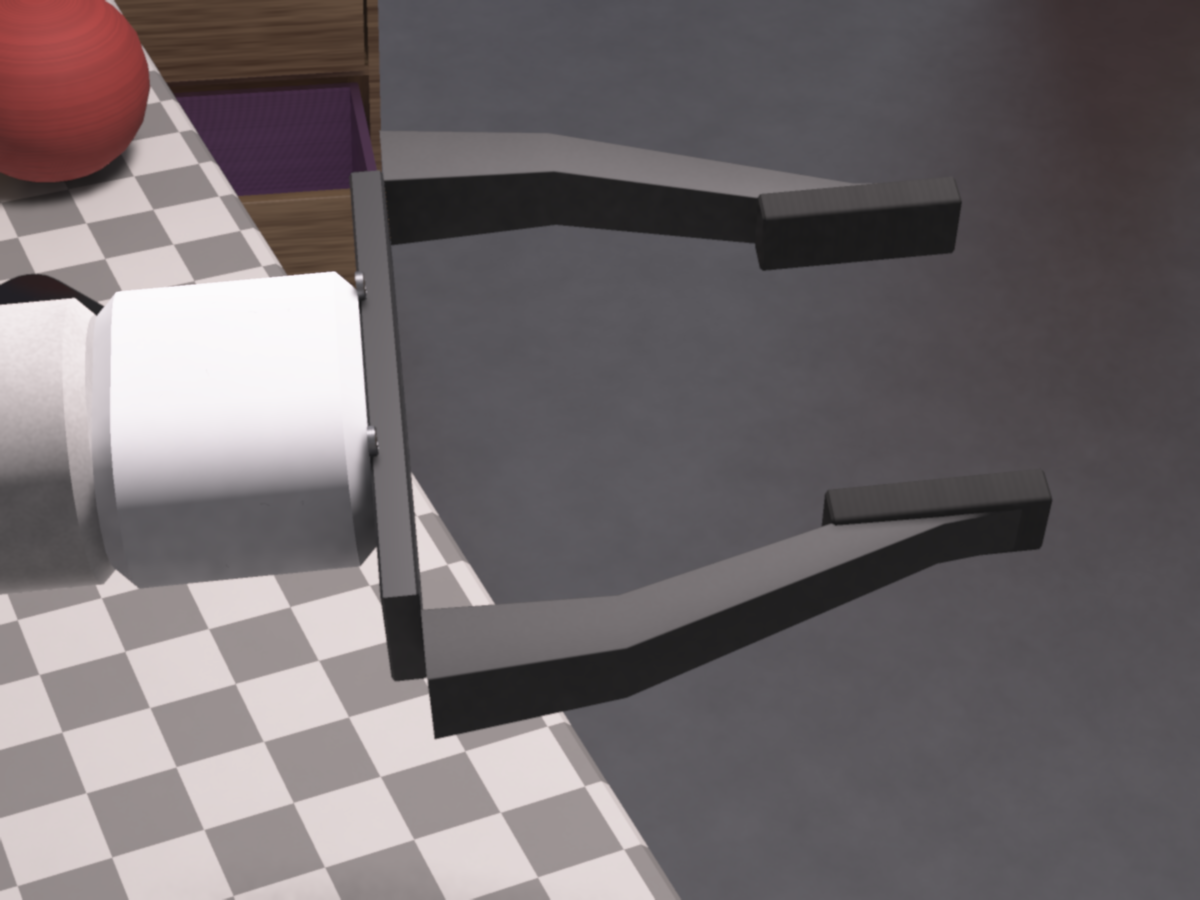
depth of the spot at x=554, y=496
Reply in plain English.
Its depth is about 2.05 meters.
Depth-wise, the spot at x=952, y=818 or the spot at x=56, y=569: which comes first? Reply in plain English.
The closer one is the spot at x=56, y=569.
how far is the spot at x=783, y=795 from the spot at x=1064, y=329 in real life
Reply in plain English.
It's about 0.70 meters.
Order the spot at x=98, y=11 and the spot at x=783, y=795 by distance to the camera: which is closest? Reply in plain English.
Looks like the spot at x=98, y=11.
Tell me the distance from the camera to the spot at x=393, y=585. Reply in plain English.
It's roughly 0.36 meters from the lens.
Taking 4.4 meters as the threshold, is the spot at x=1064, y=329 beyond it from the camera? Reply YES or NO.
NO.
